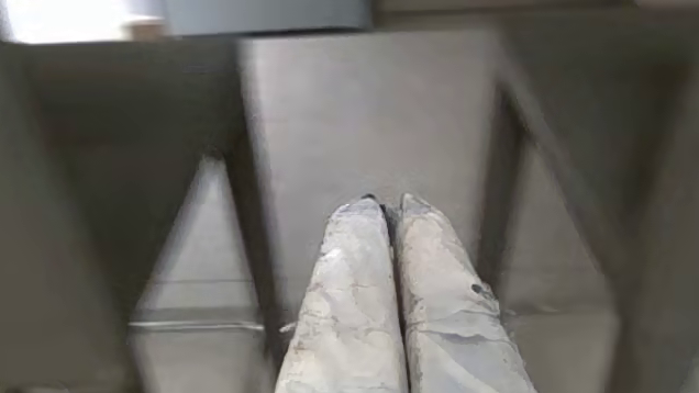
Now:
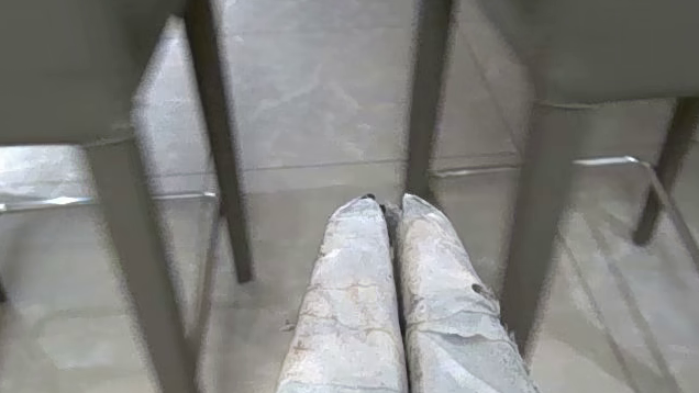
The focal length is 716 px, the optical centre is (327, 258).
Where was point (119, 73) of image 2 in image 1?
[103, 324]
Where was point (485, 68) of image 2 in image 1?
hidden
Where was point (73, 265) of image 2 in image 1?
hidden
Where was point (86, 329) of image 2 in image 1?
out of view
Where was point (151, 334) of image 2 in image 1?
out of view
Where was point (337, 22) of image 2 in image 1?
[405, 107]
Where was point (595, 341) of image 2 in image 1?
out of view
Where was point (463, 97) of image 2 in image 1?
[537, 197]
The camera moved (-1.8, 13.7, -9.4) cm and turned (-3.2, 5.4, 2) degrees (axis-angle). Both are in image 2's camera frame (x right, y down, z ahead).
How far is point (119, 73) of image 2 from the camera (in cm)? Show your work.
In image 1: (103, 324)
Lens distortion: small
Without the rotation = (103, 324) rotated by (3.2, -5.4, -2) degrees = (29, 295)
Shift in y = 295 - 73 = 222 px
Pixels from centre = 295 - 258 = 37 px
Depth = (focal length * move down - pixels from centre * move ahead) / shift = (716 * 13.7 - 37 * (-9.4)) / 222 = (9809.2 - (-347.8)) / 222 = 10157 / 222 = 45.8 cm
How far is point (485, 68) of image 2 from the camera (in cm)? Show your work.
In image 1: hidden, so can't triangulate
Depth ~ 166.2 cm
